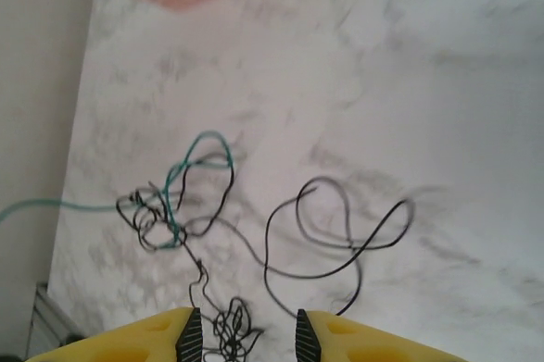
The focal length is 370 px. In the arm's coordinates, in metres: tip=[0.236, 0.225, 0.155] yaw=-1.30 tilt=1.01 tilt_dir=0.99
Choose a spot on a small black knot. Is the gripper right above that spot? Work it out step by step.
Small black knot: at (229, 327)
Where the gripper would land: (448, 299)
Gap right in the picture ≈ -0.170 m
Gap up in the picture ≈ -0.030 m
Picture right, in the arm's axes = (cos(yaw), sin(yaw)) = (cos(-1.30), sin(-1.30)) = (0.267, -0.964)
Picture up, in the arm's axes = (-sin(yaw), cos(yaw)) = (0.964, 0.267)
Move = gap right × picture right + gap up × picture up = -0.170 × (0.267, -0.964) + (-0.030) × (0.964, 0.267) = (-0.074, 0.156) m
Target = tip + move = (0.236, 0.225) + (-0.074, 0.156) = (0.162, 0.381) m
Length of the move = √((-0.074)² + 0.156²) = 0.173 m
Lined up (within 0.02 m)? 0.173 ≥ 0.02, so no
